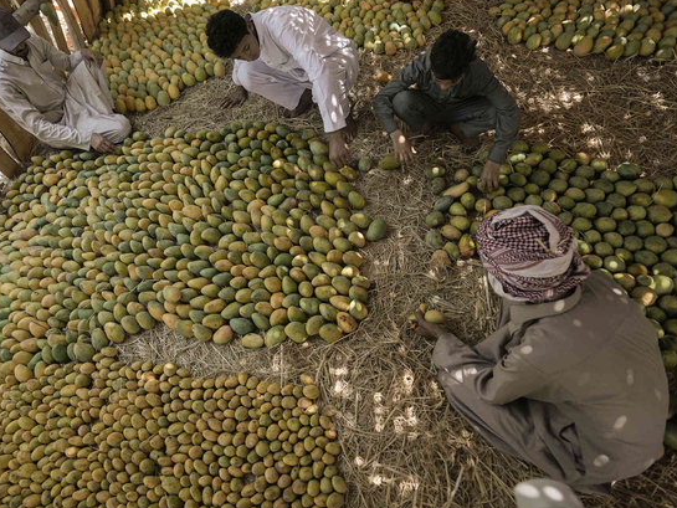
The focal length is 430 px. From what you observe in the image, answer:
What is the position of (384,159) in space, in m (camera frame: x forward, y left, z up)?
(2.96, -0.31, 0.65)

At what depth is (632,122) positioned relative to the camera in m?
3.01

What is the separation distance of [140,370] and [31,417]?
23.4 inches

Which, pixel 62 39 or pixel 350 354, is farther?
pixel 62 39

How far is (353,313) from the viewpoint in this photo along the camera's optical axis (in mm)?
2383

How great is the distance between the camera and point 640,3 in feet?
10.7

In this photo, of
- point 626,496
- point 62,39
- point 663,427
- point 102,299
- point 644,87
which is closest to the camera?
point 663,427

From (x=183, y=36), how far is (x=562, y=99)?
3.42 meters

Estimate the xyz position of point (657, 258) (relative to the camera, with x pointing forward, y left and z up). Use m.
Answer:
(2.36, -1.72, -0.03)

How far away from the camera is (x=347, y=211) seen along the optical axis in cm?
281

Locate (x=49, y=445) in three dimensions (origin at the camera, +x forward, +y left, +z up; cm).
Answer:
(219, 151, -99)

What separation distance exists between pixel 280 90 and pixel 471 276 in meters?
2.03

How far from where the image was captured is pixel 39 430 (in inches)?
88.4

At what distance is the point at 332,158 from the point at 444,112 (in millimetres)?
810

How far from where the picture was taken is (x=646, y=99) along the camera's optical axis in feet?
10.1

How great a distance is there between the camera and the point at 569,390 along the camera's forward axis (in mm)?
1614

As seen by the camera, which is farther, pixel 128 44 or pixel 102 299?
pixel 128 44

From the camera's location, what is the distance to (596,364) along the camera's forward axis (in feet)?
4.94

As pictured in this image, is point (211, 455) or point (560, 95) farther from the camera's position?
point (560, 95)

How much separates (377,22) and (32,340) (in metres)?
3.56

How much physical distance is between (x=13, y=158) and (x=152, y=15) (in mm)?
2008

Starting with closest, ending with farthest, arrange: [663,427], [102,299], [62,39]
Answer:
[663,427] → [102,299] → [62,39]

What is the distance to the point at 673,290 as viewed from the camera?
2267 millimetres
